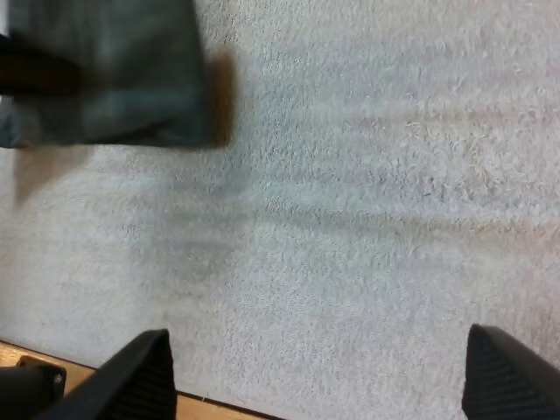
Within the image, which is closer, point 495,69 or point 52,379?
point 495,69

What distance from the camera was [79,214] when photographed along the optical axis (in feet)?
1.767

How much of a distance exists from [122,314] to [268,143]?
205 mm

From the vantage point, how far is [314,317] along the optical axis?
1.205 feet

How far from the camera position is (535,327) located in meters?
0.289

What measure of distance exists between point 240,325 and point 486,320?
0.587 feet

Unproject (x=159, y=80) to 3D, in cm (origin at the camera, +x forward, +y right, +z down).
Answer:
(43.7, -10.3, -11.2)

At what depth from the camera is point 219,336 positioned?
41.2 cm

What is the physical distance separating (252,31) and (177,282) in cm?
21.8

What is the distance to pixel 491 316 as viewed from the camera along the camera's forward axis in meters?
0.303

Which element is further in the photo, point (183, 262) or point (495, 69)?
point (183, 262)

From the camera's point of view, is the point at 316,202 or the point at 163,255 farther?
the point at 163,255

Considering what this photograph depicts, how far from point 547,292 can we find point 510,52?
0.469 ft

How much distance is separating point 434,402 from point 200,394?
0.184m

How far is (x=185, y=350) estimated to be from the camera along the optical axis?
1.406 feet

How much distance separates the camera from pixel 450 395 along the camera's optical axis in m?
0.309

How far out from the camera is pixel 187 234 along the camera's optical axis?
0.449m

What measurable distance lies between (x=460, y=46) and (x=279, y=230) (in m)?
0.174

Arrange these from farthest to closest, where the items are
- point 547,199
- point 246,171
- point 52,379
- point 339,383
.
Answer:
1. point 52,379
2. point 246,171
3. point 339,383
4. point 547,199

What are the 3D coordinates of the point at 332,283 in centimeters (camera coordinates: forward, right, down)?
(36.3, 3.2, 4.5)

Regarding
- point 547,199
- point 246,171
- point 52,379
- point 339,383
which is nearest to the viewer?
point 547,199

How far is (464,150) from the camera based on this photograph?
0.327 m

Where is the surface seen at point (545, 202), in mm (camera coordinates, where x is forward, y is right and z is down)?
(297, 143, -9)
